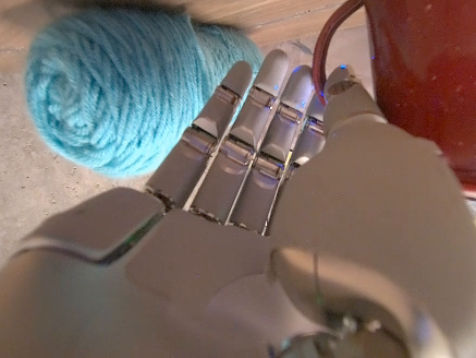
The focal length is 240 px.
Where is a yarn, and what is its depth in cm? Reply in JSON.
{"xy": [116, 96], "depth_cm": 12.9}
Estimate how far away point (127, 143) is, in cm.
14.1
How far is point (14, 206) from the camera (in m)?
0.394
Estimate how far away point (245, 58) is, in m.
0.258
